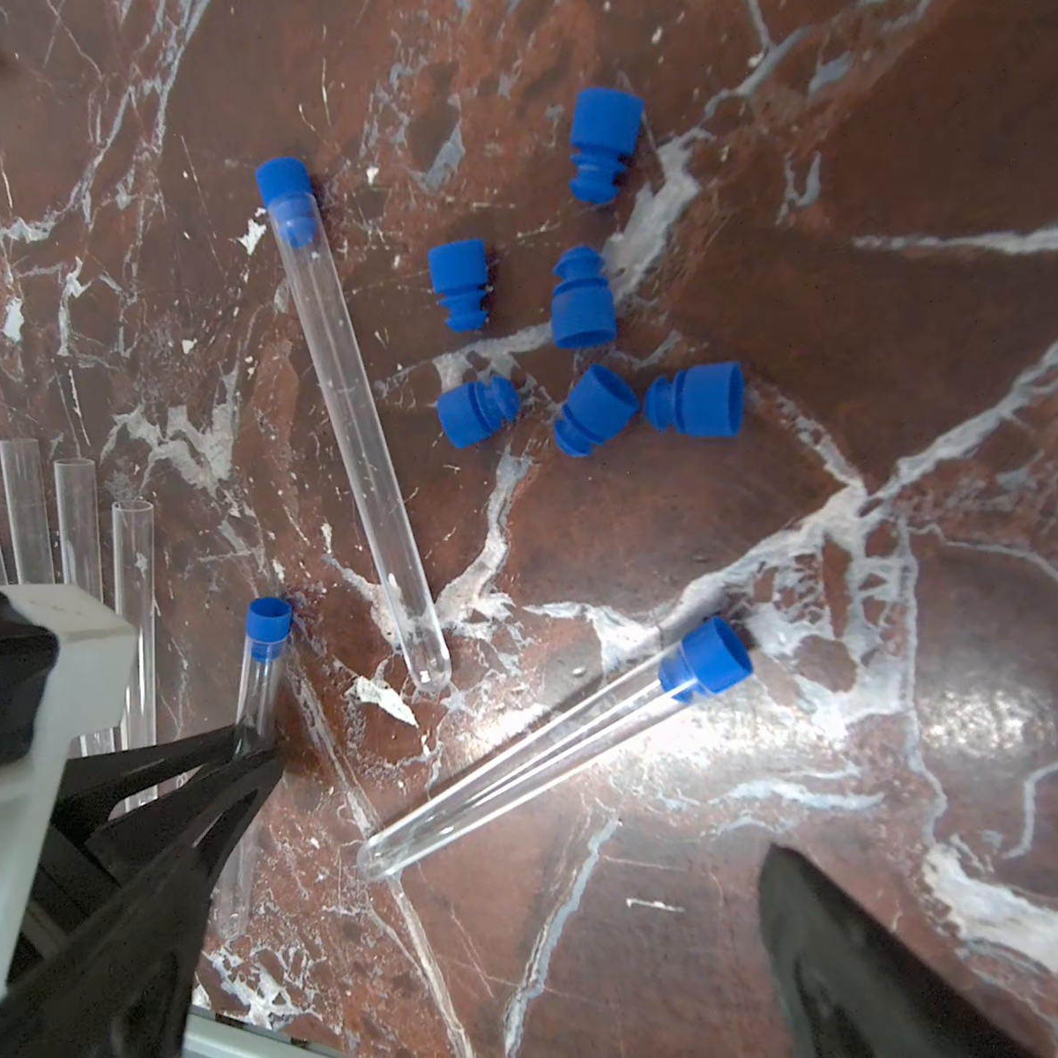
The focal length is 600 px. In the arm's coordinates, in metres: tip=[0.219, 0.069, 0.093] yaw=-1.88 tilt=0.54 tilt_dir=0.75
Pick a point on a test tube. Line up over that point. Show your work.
Test tube: at (282, 178)
Going straight down, the gripper lands at: (623, 661)
Gap right in the picture ≈ -0.106 m
Gap up in the picture ≈ 0.130 m
Picture right, in the arm's axes = (cos(yaw), sin(yaw)) = (cos(-1.88), sin(-1.88)) = (-0.304, -0.953)
Picture up, in the arm's axes = (-sin(yaw), cos(yaw)) = (0.953, -0.304)
Move = gap right * picture right + gap up * picture up = -0.106 * (-0.304, -0.953) + 0.130 * (0.953, -0.304) = (0.156, 0.061) m
New position = tip + move = (0.219, 0.069) + (0.156, 0.061) = (0.375, 0.130) m
Length of the move = sqrt(0.156^2 + 0.061^2) = 0.168 m
Lined up already (within 0.02 m)? 0.168 >= 0.02, so no
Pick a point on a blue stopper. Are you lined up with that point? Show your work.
Blue stopper: at (606, 112)
Going straight down, the gripper lands at: (623, 661)
Gap right in the picture ≈ -0.007 m
Gap up in the picture ≈ 0.129 m
Picture right, in the arm's axes = (cos(yaw), sin(yaw)) = (cos(-1.88), sin(-1.88)) = (-0.304, -0.953)
Picture up, in the arm's axes = (-sin(yaw), cos(yaw)) = (0.953, -0.304)
Move = gap right * picture right + gap up * picture up = -0.007 * (-0.304, -0.953) + 0.129 * (0.953, -0.304) = (0.125, -0.033) m
New position = tip + move = (0.219, 0.069) + (0.125, -0.033) = (0.344, 0.036) m
Length of the move = sqrt(0.125^2 + (-0.033)^2) = 0.129 m
Lined up (within 0.02 m)? 0.129 >= 0.02, so no
